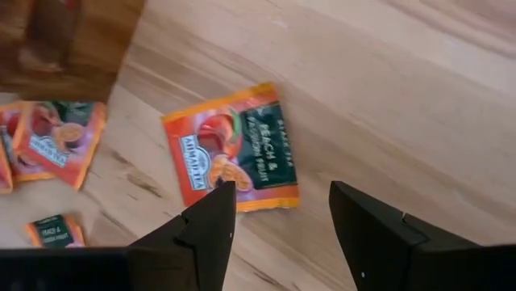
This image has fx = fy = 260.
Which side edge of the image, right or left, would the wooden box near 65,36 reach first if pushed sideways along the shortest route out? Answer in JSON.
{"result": "left"}

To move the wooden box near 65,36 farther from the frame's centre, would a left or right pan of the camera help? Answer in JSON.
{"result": "right"}

